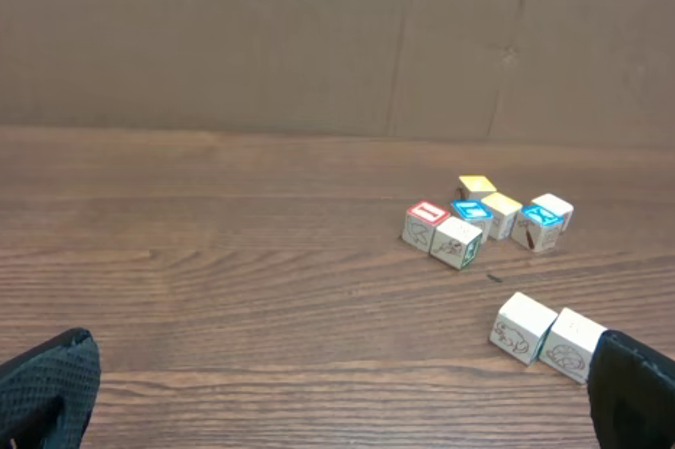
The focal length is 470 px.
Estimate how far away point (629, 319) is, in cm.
36.3
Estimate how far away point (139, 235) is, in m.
0.40
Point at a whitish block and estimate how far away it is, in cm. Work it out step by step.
Pixel: (526, 317)
Opposite edges: (508, 352), (534, 301)
Size in pixels = sqrt((534 - 508)^2 + (352 - 301)^2) = 57 px
True size: about 3.9 cm
Distance from the camera = focal length * true size / size in pixels = 470 * 3.9 / 57 = 32.2 cm
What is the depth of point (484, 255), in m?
0.42
